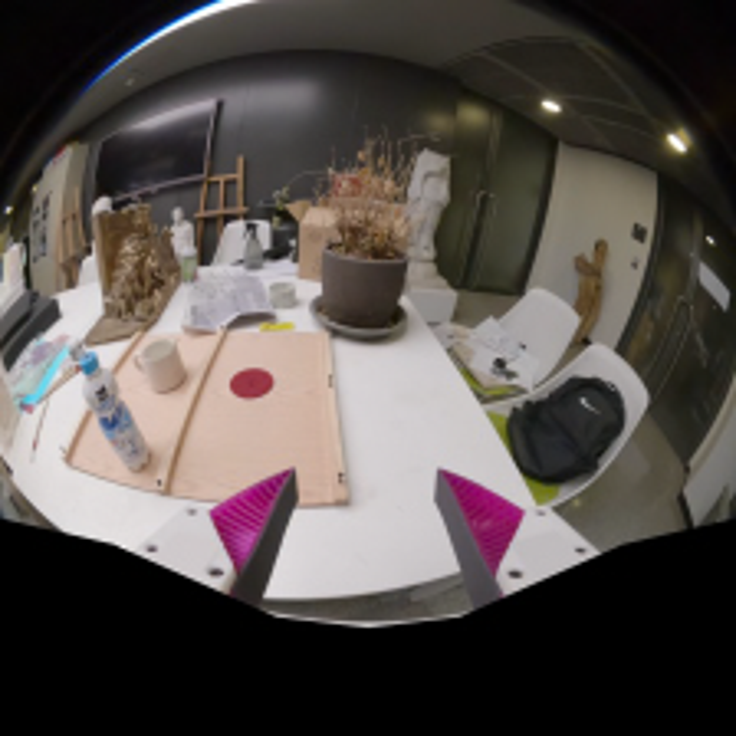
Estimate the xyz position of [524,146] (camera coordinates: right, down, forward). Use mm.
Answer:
(1950, -2783, 2347)

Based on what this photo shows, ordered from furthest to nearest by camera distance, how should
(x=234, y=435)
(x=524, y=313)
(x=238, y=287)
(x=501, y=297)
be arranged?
(x=501, y=297) → (x=524, y=313) → (x=238, y=287) → (x=234, y=435)

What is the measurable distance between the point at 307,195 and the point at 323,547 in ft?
8.70

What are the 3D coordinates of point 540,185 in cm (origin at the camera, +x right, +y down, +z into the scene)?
(228.5, -242.0, 271.9)

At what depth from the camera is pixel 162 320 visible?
0.69 metres

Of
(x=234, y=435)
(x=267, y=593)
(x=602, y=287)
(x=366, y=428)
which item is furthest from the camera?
(x=602, y=287)

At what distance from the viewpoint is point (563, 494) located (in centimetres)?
70.3

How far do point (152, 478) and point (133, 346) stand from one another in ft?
1.43

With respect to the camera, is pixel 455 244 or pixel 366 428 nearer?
pixel 366 428

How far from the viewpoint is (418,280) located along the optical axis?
2.32m

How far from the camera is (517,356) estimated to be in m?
1.28

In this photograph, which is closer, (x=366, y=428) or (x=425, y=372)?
(x=366, y=428)

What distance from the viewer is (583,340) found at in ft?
9.14

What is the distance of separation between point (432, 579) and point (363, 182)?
33.67 inches

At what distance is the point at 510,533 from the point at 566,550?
2.6 centimetres

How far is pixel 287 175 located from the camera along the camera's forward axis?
205.3cm

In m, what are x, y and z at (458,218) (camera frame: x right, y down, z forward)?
(1.015, -1.696, 2.871)

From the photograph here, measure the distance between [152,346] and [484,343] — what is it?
1381 millimetres

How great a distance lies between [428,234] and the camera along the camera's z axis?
226.0cm

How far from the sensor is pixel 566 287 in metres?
3.06

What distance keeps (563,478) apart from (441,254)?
2921 millimetres

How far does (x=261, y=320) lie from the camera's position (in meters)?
0.74
